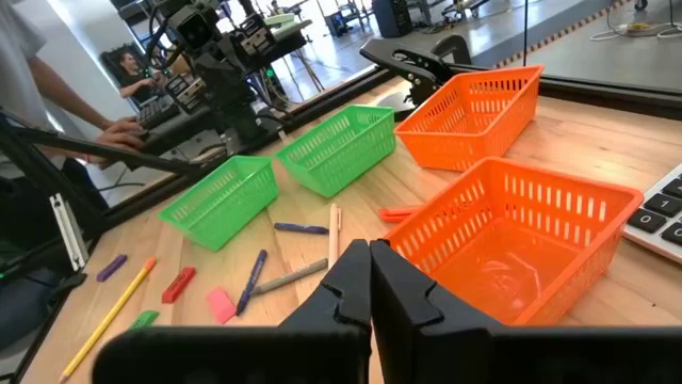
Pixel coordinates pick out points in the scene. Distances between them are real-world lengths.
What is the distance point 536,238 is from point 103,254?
2.187 feet

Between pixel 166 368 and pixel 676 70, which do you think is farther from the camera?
pixel 676 70

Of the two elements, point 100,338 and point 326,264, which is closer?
point 326,264

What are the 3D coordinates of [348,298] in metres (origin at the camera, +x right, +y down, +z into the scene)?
(0.002, 0.020, 0.068)

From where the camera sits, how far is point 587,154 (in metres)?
0.330

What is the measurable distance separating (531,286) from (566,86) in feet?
0.970

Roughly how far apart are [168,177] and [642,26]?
3.291 m

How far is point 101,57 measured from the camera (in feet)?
13.092

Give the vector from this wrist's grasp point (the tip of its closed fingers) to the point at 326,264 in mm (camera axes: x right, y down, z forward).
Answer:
(-23, 51, 241)

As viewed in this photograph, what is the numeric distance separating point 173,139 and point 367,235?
2.907 feet

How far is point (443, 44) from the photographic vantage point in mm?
668

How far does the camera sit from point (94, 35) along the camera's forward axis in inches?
153.39

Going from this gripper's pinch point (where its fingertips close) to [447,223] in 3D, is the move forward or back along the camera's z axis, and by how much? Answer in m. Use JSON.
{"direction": "forward", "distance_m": 0.161}

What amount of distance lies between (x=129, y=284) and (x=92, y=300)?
0.064 m

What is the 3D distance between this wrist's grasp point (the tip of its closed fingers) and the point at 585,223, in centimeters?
19.1

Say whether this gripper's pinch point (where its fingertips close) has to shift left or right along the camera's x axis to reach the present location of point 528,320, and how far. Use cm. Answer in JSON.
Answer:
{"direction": "right", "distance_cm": 8.0}

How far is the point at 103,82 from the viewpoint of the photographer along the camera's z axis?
4076 millimetres

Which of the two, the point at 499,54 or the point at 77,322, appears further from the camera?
the point at 499,54

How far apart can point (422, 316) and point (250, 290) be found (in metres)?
0.325

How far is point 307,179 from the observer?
0.448 m

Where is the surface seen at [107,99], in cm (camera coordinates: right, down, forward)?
(-281.2, -115.8, 416.1)

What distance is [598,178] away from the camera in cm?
30.1

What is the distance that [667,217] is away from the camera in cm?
23.1

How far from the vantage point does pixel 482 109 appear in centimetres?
46.1

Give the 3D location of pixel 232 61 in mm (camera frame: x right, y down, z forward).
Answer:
(-153, -193, 497)

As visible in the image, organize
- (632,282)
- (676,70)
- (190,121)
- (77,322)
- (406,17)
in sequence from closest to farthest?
1. (632,282)
2. (77,322)
3. (190,121)
4. (676,70)
5. (406,17)

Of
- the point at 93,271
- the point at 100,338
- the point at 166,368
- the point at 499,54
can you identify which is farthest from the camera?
the point at 499,54
